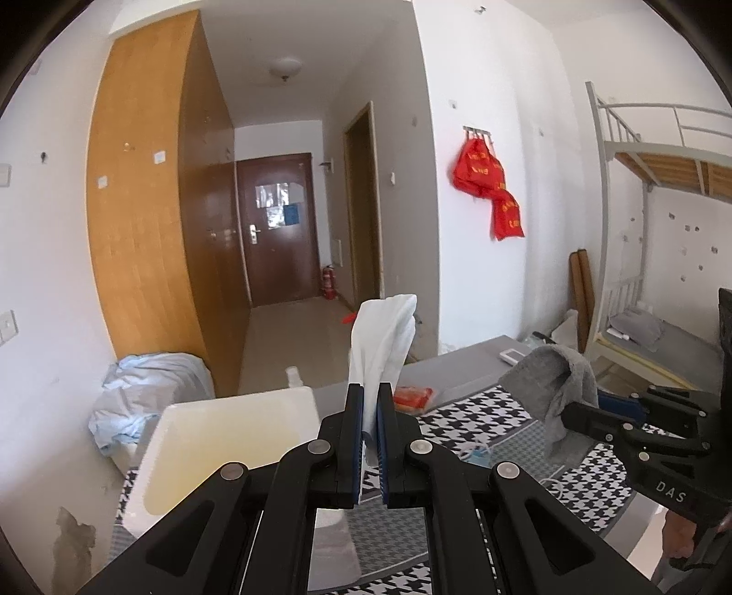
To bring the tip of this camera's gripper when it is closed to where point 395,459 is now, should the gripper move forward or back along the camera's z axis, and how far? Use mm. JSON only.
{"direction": "back", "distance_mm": 56}

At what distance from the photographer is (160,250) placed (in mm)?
1050

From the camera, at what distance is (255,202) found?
330.0 cm

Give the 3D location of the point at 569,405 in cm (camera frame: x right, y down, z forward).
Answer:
(12.9, 5.5, 14.0)

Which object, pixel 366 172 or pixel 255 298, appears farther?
pixel 255 298

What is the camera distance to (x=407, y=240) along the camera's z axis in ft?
5.704

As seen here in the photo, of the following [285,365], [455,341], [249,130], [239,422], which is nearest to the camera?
[239,422]

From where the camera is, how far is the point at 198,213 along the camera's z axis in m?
1.360

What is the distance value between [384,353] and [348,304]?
10.723 feet

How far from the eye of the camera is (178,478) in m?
0.198

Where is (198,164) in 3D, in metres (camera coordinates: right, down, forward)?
(-1.056, -0.959, 1.329)

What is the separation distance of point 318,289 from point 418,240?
2.557m

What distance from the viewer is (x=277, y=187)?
3.334 meters

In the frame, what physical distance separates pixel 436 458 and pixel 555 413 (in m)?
0.131

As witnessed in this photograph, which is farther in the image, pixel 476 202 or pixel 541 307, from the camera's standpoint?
pixel 541 307

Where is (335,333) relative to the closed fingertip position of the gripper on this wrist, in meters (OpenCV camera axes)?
(-0.317, 0.106, 2.602)

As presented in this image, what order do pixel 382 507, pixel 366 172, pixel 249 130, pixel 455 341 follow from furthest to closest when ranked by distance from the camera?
1. pixel 249 130
2. pixel 366 172
3. pixel 455 341
4. pixel 382 507

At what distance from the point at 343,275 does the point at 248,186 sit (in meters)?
1.789

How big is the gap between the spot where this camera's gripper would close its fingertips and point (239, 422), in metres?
0.218

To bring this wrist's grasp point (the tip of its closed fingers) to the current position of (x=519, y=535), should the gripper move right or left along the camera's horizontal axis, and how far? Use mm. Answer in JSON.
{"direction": "right", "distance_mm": 34}

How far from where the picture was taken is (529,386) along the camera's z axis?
0.539ft

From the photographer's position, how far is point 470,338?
1701mm

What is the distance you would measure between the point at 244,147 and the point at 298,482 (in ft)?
13.395

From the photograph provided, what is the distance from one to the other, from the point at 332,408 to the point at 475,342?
56.25 inches

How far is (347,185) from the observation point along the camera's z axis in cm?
262.8

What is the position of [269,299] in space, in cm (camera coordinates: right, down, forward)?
(-137.9, -27.6, 375.8)

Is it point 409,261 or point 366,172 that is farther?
point 366,172
